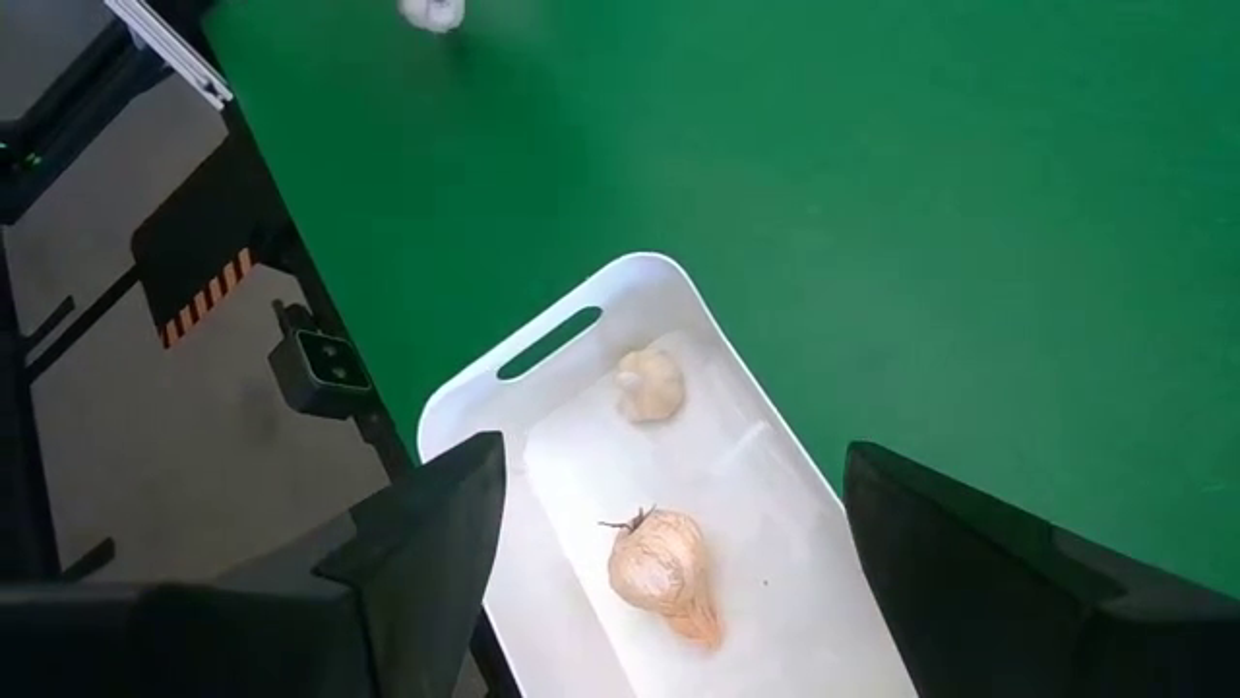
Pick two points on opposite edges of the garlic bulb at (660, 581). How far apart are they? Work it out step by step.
Actual size: about 4.2 cm
Opposite edges: (615, 590), (708, 573)
Size in pixels = sqrt((708 - 615)^2 + (590 - 573)^2) = 95 px
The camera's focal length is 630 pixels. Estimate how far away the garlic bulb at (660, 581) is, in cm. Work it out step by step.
Depth = focal length * actual size / size in pixels = 630 * 4.2 / 95 = 27.9 cm
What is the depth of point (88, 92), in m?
0.600
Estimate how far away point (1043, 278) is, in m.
0.276
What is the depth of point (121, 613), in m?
0.034
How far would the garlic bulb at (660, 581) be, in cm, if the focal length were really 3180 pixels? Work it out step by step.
Depth = focal length * actual size / size in pixels = 3180 * 4.2 / 95 = 140.6 cm
